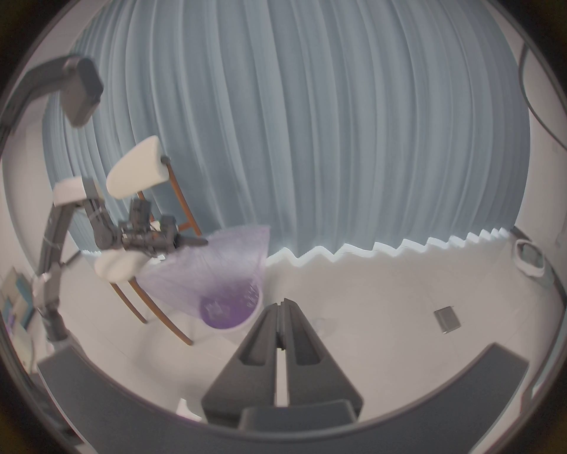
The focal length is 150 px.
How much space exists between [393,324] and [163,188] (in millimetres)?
1310

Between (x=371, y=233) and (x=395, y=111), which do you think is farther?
(x=371, y=233)

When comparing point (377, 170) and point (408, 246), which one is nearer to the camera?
point (377, 170)

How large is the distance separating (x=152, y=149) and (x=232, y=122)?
14.06 inches

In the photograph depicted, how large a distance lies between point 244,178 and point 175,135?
0.435m

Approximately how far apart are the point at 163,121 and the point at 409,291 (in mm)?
1481

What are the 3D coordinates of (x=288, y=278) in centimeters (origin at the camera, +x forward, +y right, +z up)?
(78.4, 2.9, -26.9)

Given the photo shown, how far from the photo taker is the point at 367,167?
61.9 centimetres

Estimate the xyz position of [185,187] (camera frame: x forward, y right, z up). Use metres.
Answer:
(0.748, -0.534, 0.218)

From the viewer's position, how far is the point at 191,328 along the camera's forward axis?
547 millimetres

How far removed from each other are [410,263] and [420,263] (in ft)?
0.240

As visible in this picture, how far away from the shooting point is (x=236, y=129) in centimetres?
60.9

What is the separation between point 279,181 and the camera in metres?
0.723

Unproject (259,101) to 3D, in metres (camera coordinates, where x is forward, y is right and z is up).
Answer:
(0.544, -0.100, 0.542)

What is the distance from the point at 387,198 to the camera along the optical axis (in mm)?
688

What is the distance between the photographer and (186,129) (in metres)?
0.622

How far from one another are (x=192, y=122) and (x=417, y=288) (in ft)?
4.498

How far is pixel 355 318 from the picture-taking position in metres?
0.549

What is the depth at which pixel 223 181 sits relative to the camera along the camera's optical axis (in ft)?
2.454

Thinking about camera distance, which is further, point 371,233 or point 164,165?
point 371,233

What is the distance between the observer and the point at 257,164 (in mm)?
696
